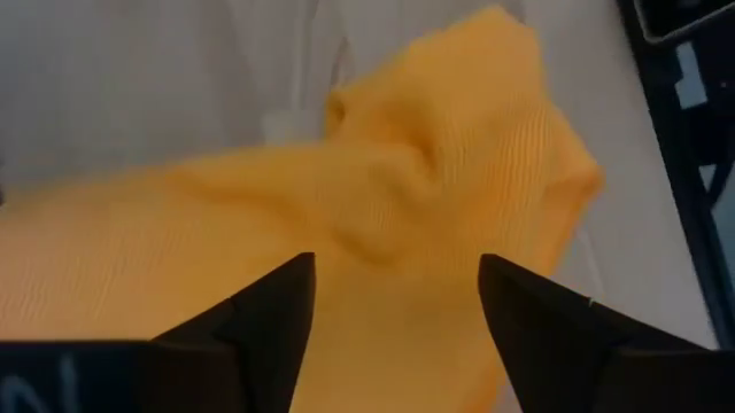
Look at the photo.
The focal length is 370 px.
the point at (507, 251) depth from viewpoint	14.1 centimeters.
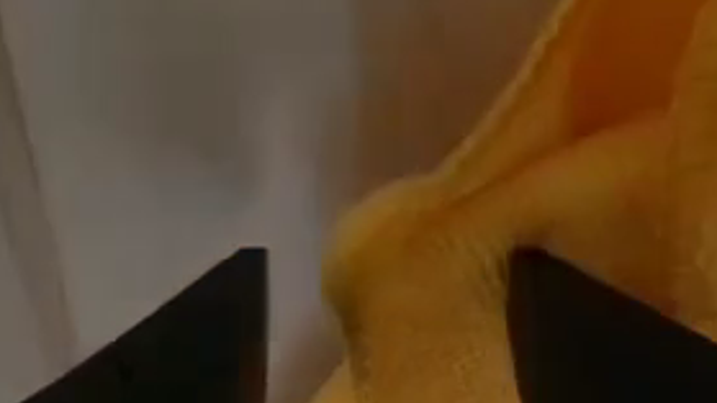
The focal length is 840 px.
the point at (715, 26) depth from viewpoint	10.1 centimeters.
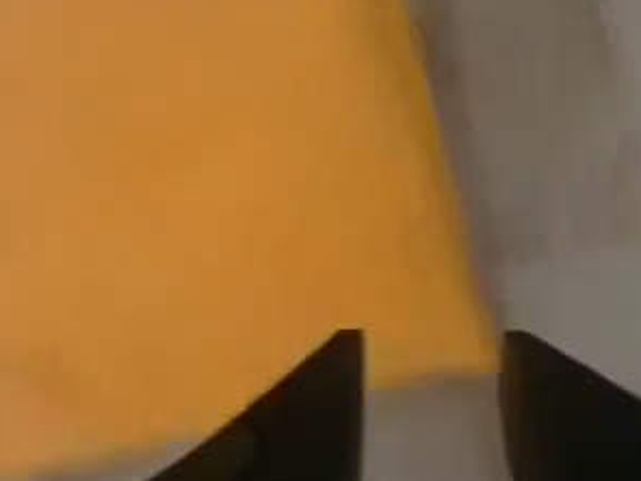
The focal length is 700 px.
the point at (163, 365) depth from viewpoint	20.1 centimeters.
